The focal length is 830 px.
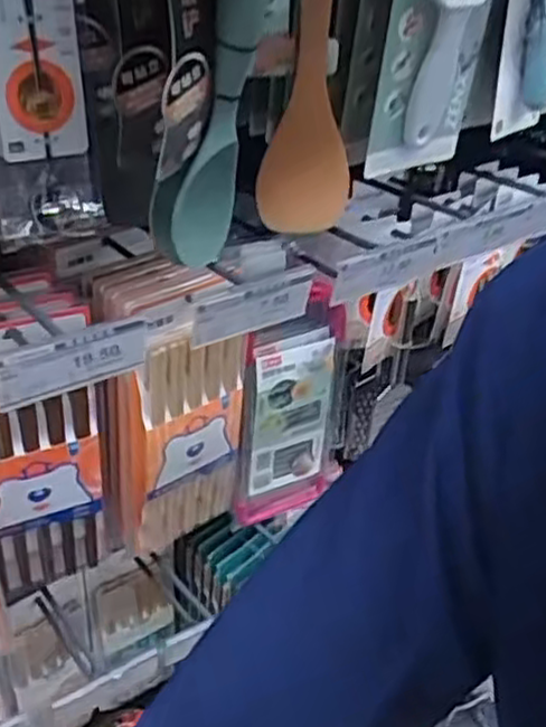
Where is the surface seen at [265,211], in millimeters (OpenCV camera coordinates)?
(-6, -122, 678)

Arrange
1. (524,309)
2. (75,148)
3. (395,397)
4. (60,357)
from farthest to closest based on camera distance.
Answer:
1. (395,397)
2. (75,148)
3. (60,357)
4. (524,309)

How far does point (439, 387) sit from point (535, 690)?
123 millimetres

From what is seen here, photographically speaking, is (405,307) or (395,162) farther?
(405,307)

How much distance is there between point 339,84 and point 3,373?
0.36m

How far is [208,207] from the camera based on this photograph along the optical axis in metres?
0.59

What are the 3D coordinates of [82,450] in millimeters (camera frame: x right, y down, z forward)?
(-164, 75, 710)

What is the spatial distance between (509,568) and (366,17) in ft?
1.67

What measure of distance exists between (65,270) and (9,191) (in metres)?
0.23

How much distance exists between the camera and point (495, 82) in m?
0.77

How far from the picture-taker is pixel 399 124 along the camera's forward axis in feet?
2.32

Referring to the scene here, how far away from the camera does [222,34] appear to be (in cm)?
50.6

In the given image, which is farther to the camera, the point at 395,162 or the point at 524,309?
the point at 395,162

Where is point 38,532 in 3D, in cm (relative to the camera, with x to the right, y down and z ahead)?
(-21.4, 15.5, 75.2)

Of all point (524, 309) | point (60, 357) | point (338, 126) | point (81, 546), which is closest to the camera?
point (524, 309)

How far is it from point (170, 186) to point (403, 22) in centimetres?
23.7

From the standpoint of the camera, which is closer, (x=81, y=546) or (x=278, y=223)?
(x=278, y=223)

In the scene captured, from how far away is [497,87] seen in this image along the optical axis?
0.75m

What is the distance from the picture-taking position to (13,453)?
2.258ft

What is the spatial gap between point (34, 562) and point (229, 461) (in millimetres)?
211

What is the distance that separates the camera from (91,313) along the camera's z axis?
660 millimetres

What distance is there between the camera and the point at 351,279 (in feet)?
2.16

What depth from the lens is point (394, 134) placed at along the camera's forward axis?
0.71 meters
